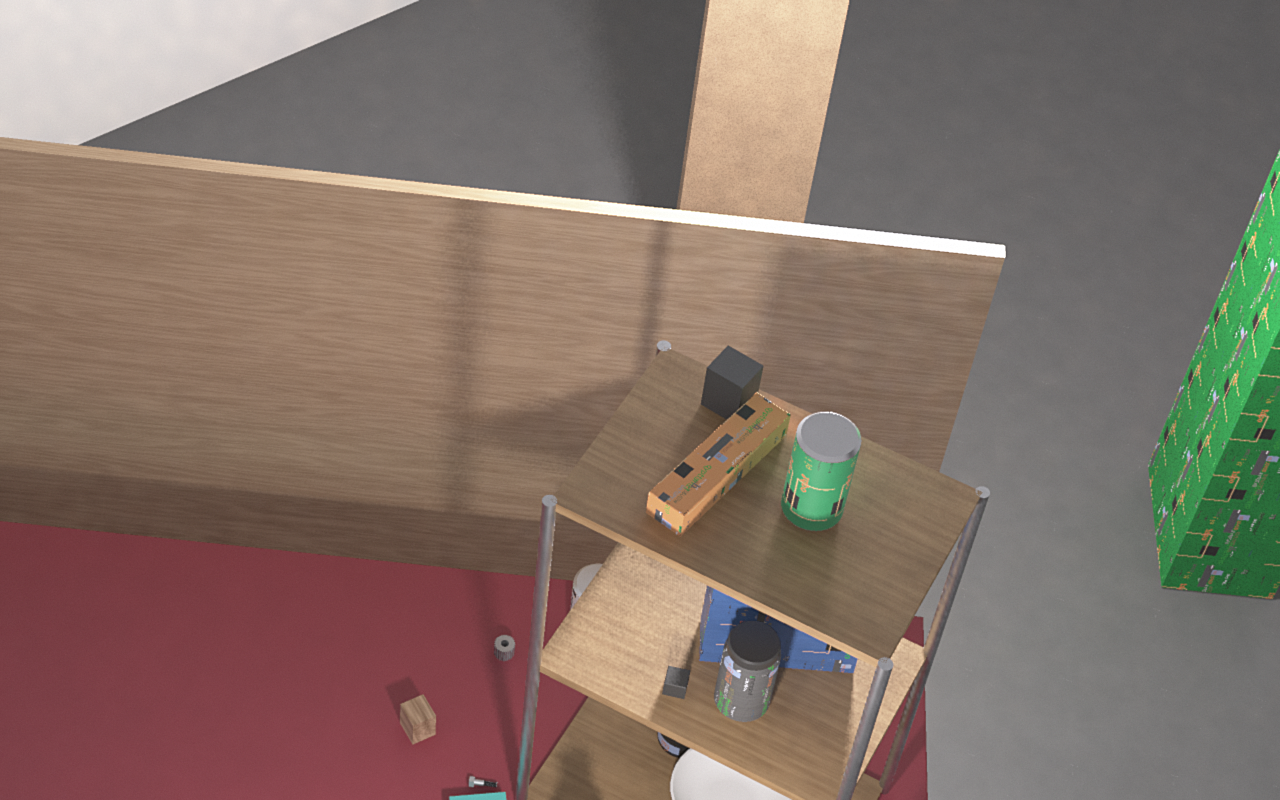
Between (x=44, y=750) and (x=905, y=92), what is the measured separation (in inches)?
110.42

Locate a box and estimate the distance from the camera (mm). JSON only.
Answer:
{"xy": [717, 464], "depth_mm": 2316}

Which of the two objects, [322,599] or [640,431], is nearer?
[640,431]

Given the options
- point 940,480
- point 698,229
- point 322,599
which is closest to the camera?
point 940,480

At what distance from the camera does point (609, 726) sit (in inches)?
112.05

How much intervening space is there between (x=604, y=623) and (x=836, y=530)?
0.38 metres

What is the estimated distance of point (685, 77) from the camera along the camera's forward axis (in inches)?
194.20

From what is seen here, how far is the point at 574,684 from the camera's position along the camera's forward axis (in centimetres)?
253.0

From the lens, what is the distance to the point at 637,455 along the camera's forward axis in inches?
92.99

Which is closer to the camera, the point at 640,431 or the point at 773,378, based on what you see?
the point at 640,431

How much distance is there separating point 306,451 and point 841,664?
93.5cm

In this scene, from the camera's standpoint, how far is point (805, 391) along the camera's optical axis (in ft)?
9.74

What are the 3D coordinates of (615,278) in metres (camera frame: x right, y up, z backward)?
(-0.031, 0.154, -2.827)

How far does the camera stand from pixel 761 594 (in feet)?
7.41

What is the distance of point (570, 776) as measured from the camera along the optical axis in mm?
2793

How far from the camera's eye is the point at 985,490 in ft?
7.79

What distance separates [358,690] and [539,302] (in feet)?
1.80

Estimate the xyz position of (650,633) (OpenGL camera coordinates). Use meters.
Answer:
(0.012, -0.270, -2.580)
